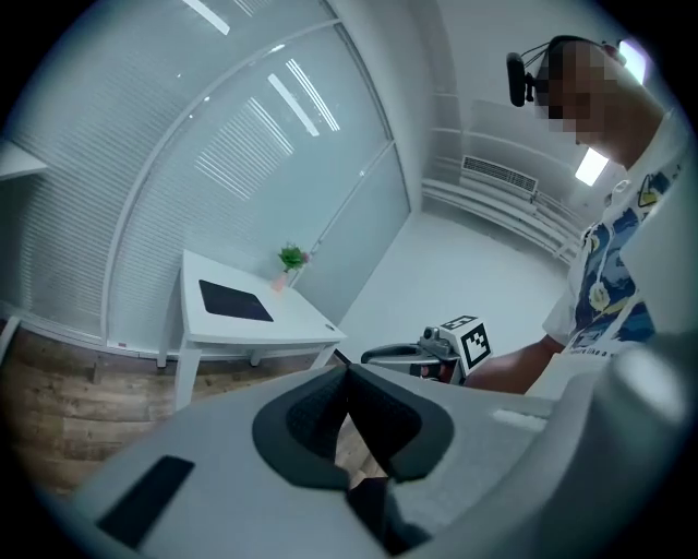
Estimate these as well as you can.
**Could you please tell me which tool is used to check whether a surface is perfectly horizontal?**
A spirit level.

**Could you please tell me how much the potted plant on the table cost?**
Can't tell from the photo.

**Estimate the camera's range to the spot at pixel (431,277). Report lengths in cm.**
207.4 centimeters

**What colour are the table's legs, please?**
White.

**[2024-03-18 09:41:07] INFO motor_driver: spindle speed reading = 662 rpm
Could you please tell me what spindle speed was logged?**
The logged spindle speed was 662 rpm.

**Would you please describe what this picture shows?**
A fisheye view past a gripper's dark jaws shows a room with a white table holding a dark mat and a small plant, while a person wearing a head-mounted device holds another gripper-like device at the right.

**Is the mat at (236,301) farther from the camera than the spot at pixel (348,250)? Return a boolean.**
false

